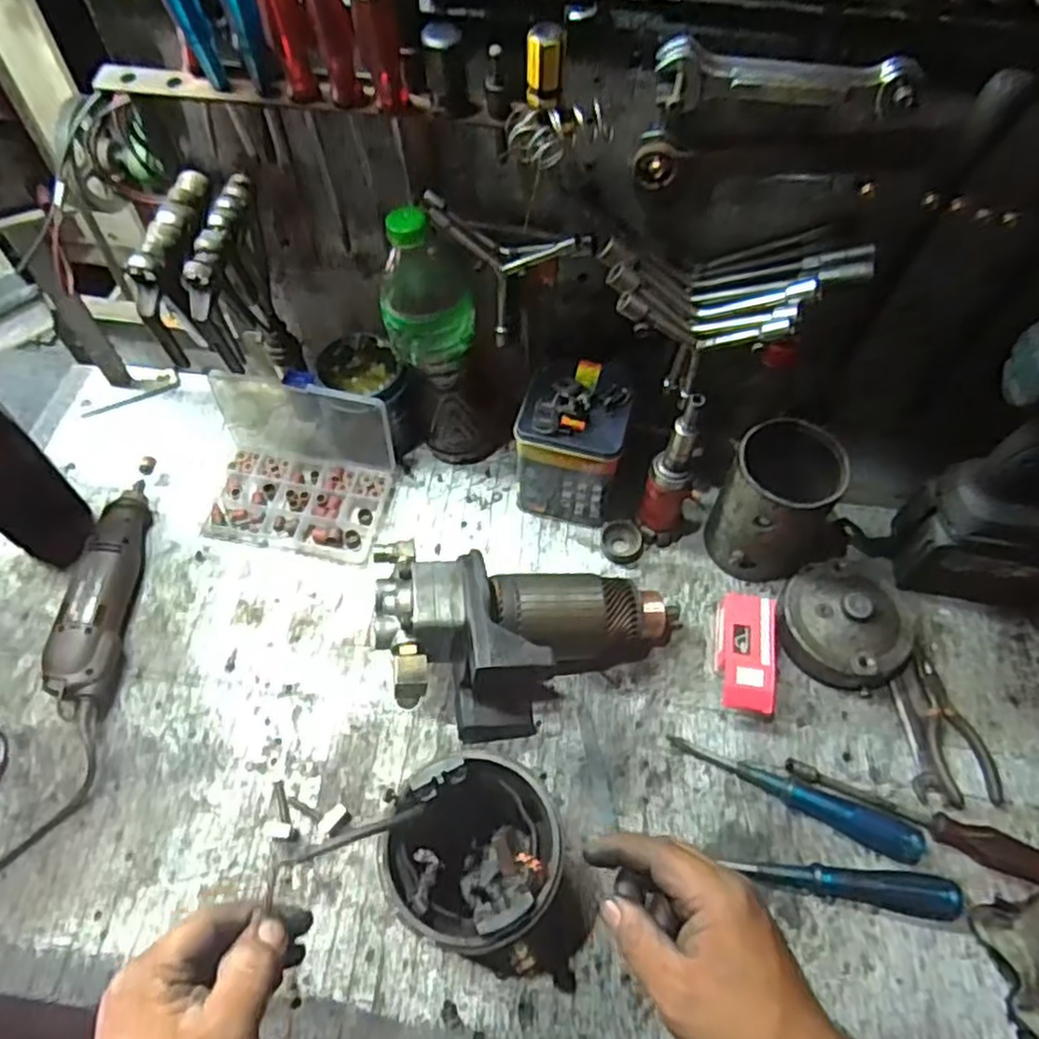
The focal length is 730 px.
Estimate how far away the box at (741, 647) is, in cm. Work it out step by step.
Edges: (747, 594), (747, 713)
True size across the line of sight ≈ 10.3 cm
Size in pixels = 713 − 594 = 119 px
Distance from the camera = focal length × true size / size in pixels = 730 × 10.3 / 119 = 63.2 cm
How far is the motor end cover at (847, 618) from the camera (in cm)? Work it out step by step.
Edges: (778, 628), (916, 628)
True size across the line of sight ≈ 12.1 cm
Size in pixels = 916 − 778 = 138 px
Distance from the camera = focal length × true size / size in pixels = 730 × 12.1 / 138 = 64.0 cm
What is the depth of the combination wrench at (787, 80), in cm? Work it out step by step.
Edges: (654, 73), (923, 78)
True size across the line of sight ≈ 16.6 cm
Size in pixels = √((923 − 654)² + (78 − 73)²) = 269 px
Distance from the camera = focal length × true size / size in pixels = 730 × 16.6 / 269 = 45.0 cm
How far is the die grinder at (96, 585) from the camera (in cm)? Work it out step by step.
Edges: (124, 491), (72, 718)
True size across the line of sight ≈ 21.0 cm
Size in pixels = √((124 − 72)² + (718 − 491)²) = 233 px
Distance from the camera = focal length × true size / size in pixels = 730 × 21.0 / 233 = 65.8 cm
